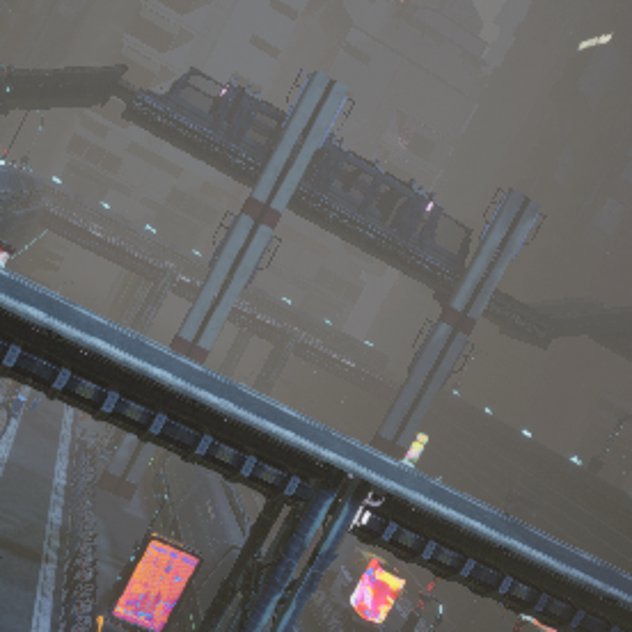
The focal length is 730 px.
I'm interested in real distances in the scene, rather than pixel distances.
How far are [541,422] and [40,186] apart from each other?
57.1 meters

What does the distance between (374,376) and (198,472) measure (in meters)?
36.1

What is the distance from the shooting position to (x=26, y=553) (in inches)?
1210

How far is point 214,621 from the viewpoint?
22.2m

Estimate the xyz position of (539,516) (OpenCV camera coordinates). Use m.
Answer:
(14.48, 13.45, 52.50)

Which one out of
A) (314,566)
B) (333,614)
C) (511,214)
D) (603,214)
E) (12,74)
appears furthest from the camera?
(603,214)

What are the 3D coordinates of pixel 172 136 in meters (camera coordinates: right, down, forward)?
(-8.46, -10.35, 41.11)

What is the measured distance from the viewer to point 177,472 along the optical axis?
147 ft

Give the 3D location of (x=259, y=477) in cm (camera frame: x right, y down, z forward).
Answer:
(-163, 425, 1943)

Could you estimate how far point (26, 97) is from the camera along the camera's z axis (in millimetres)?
38484

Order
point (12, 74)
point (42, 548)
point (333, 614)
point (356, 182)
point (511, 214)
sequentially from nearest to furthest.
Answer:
point (42, 548), point (12, 74), point (333, 614), point (511, 214), point (356, 182)

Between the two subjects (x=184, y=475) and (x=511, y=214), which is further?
(x=511, y=214)

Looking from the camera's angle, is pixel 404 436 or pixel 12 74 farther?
pixel 404 436

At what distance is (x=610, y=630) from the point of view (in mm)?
23374

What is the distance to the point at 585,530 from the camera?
4872 centimetres

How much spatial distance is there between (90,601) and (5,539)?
5.27m

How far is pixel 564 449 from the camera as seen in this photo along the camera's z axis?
83.9 meters

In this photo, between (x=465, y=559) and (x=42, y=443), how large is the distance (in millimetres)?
30543

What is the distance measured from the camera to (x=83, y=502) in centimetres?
3755

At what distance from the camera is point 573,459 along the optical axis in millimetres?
55440

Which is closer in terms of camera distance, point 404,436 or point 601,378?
point 404,436

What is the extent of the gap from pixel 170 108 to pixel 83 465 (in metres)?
21.1

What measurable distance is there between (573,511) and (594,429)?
84.4ft
